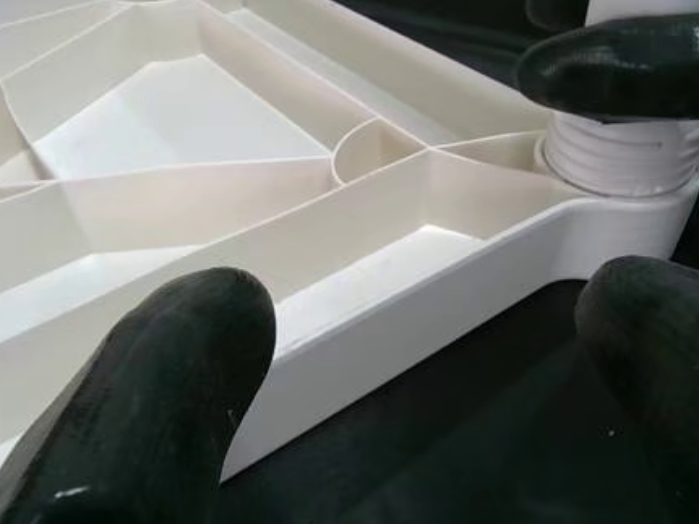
**distance from camera to pixel (576, 227)? Answer in centimeters. Round it.**
15 cm

**how far is pixel (576, 227) from pixel (125, 28) in real life
Answer in centimeters. Round it.**
21 cm

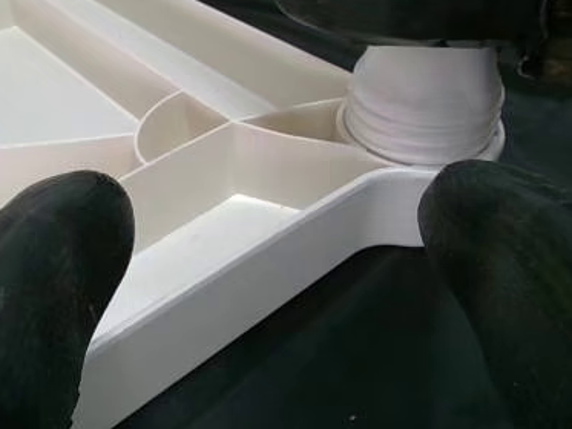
**distance from camera to pixel (37, 348)? Answer in centimeters. Round it.**
6 cm

**how far is pixel (37, 218) from pixel (37, 348) in real life
Answer in centimeters. Round it.**
2 cm

